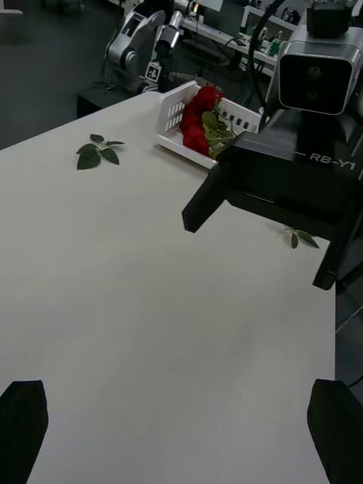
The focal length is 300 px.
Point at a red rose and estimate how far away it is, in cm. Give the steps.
Pixel: (196, 138)
Edge pixels: (195, 125), (195, 150)
Size in the image = 150 - 125 = 25 px
Real size ≈ 6.3 cm
Depth = focal length · real size / size in the image = 300 · 6.3 / 25 = 75.6 cm
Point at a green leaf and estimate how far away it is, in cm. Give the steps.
Pixel: (85, 160)
Edge pixels: (77, 162), (100, 158)
Size in the image = √((100 - 77)² + (162 - 158)²) = 23 px
Real size ≈ 5.2 cm
Depth = focal length · real size / size in the image = 300 · 5.2 / 23 = 67.8 cm
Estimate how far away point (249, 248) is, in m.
0.608
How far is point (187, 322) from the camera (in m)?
0.445
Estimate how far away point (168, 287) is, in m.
0.480
